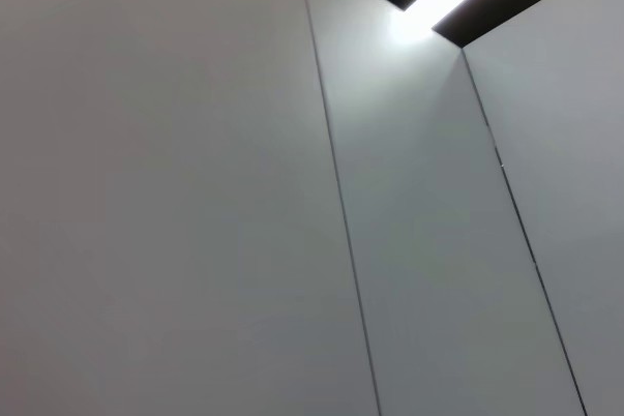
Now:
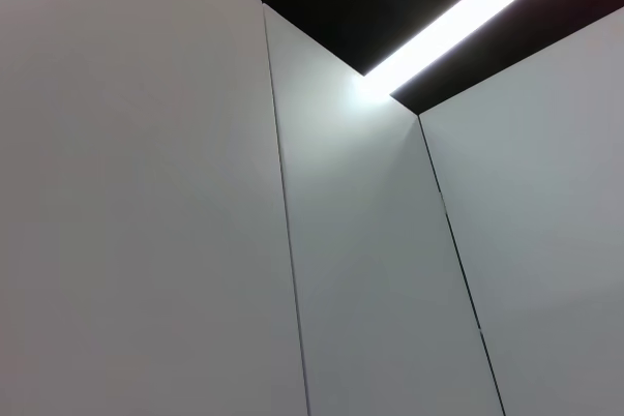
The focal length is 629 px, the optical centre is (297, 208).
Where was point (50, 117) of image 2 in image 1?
[94, 70]
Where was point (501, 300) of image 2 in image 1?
[555, 233]
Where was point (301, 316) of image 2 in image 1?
[353, 256]
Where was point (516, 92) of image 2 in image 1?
[566, 15]
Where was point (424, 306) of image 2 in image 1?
[476, 242]
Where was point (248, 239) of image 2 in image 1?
[296, 182]
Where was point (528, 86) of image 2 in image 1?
[578, 8]
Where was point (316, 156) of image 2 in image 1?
[358, 96]
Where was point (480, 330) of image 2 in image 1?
[535, 264]
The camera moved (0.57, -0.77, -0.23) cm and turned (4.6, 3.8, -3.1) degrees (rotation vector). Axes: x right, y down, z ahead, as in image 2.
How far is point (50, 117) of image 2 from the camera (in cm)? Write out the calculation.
In image 1: (94, 70)
Lens distortion: small
Corrected for the turn = (94, 70) rotated by (-4.6, -3.8, 3.1) degrees = (57, 108)
Parallax in y = 108 - 117 = -9 px, too small to triangulate
Depth ≈ 52.5 cm
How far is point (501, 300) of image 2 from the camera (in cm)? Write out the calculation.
In image 1: (555, 233)
Lens distortion: small
Corrected for the turn = (555, 233) rotated by (-4.6, -3.8, 3.1) degrees = (506, 295)
Parallax in x = 506 - 501 = 5 px, too small to triangulate
Depth ≈ 96.2 cm
